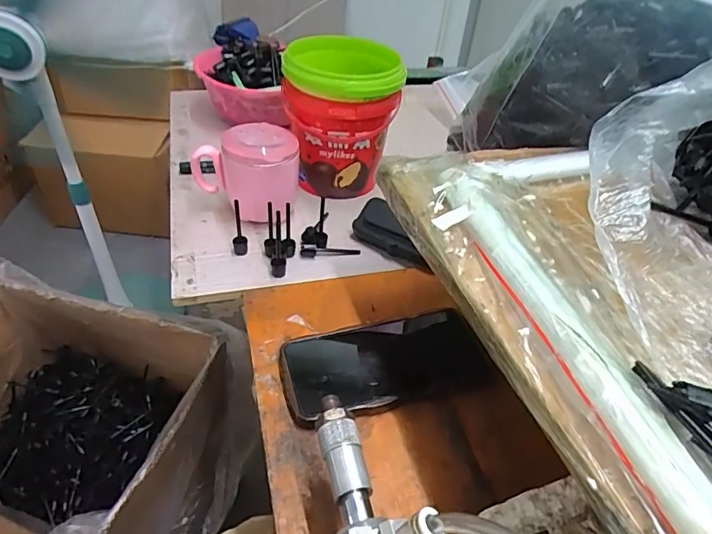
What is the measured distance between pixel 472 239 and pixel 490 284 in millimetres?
37

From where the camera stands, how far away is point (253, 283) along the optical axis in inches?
18.44

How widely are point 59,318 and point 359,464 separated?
32.92 inches

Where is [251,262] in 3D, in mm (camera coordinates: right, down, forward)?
(-108, -5, 494)

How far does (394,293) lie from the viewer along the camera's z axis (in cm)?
46.1

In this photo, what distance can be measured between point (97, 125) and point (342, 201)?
126.1 cm

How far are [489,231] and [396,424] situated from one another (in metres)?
0.162

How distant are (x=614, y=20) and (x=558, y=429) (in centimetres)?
37.6

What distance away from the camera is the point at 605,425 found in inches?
7.85

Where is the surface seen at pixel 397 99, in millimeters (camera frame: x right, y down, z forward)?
(46, -184, 524)

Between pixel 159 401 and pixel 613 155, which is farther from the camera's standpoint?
pixel 159 401

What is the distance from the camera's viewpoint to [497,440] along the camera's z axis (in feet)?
1.154

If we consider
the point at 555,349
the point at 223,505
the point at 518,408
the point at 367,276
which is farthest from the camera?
the point at 223,505

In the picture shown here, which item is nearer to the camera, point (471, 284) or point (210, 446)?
point (471, 284)

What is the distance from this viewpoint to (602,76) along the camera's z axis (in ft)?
1.279

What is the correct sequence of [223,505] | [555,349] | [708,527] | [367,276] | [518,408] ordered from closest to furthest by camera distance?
[708,527]
[555,349]
[518,408]
[367,276]
[223,505]

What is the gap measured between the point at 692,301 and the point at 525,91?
23.3 cm

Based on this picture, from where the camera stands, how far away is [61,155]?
0.988 meters

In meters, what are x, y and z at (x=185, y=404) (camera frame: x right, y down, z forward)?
(-0.233, 0.188, 0.652)

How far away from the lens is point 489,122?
18.42 inches

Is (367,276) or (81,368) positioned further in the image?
(81,368)

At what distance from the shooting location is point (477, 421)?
1.188 ft

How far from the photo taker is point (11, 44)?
767 millimetres
